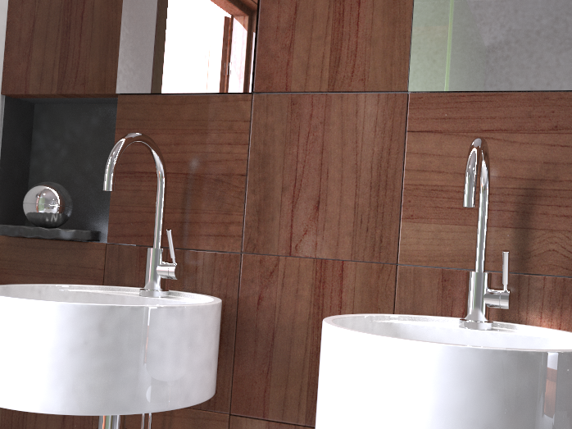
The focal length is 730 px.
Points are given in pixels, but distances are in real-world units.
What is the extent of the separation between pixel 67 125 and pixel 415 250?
923 mm

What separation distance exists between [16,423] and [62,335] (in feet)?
2.11

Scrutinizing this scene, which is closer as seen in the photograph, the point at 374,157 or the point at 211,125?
the point at 374,157

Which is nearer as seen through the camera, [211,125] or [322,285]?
[322,285]

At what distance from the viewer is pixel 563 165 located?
122cm

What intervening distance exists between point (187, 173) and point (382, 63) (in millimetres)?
453

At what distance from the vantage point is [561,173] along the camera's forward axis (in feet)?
4.01

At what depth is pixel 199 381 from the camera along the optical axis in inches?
47.8

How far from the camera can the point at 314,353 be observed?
1370 millimetres

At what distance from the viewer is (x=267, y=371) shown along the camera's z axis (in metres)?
1.40

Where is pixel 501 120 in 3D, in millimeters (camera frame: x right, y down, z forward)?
(381, -166, 1266)

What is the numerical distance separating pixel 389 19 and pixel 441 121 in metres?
0.22

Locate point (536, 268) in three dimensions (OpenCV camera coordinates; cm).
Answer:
(43, 9, 123)

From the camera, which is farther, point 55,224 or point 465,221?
point 55,224

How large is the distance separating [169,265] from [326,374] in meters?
0.52

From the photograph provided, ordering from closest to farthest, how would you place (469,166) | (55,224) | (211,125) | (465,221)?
(469,166) → (465,221) → (211,125) → (55,224)

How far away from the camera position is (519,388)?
859 millimetres

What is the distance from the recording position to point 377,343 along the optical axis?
0.92 metres

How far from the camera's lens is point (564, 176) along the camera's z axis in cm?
122

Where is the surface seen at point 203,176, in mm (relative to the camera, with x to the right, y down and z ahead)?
(-166, -76, 1484)

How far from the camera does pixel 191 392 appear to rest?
119 cm

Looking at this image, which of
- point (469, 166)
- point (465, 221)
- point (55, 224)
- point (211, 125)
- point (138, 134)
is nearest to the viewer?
point (469, 166)

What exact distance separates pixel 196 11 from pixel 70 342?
2.44ft
